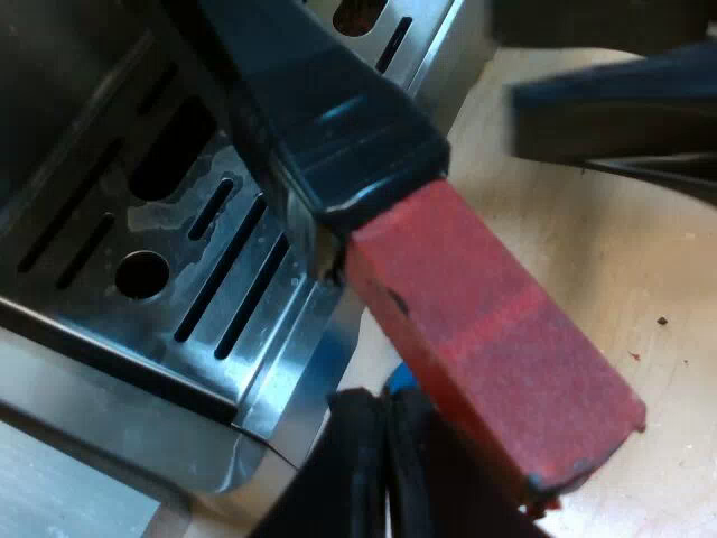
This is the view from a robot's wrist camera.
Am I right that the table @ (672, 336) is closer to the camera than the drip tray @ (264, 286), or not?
no

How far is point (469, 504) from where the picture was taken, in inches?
Roughly 3 in.

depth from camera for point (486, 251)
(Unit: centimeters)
Close to 12 cm.

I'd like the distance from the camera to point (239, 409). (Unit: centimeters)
Roughly 23 cm from the viewpoint.

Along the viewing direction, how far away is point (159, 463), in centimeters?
Roughly 22 cm from the viewpoint.

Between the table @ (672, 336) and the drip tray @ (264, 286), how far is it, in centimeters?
The distance is about 19 cm.

